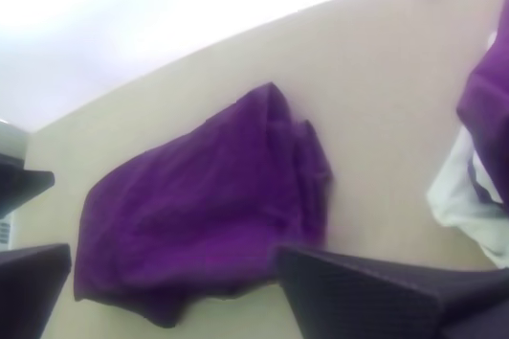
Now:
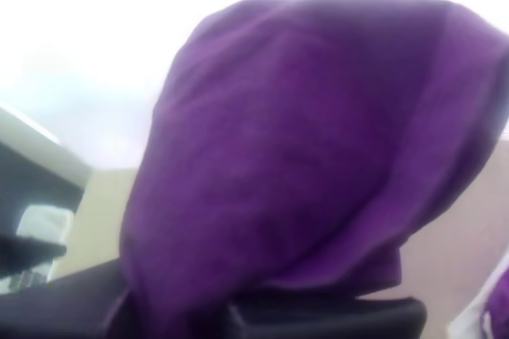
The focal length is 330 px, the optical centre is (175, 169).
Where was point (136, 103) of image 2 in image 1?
[47, 51]
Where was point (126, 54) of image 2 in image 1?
[17, 1]
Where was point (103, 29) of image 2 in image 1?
out of view
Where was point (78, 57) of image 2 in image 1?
out of view
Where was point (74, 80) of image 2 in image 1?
out of view
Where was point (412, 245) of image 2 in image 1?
[355, 104]
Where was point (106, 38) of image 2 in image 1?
out of view
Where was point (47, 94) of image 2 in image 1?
out of view
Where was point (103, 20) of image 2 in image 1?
out of view
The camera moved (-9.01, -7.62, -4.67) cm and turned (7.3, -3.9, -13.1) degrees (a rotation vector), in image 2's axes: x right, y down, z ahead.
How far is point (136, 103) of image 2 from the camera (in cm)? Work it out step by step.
Match in image 1: (47, 51)
Lens distortion: too large to triangulate
Estimated depth ≈ 75.9 cm
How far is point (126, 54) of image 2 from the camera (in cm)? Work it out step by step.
Match in image 1: (17, 1)
Lens distortion: too large to triangulate
Estimated depth ≈ 60.0 cm
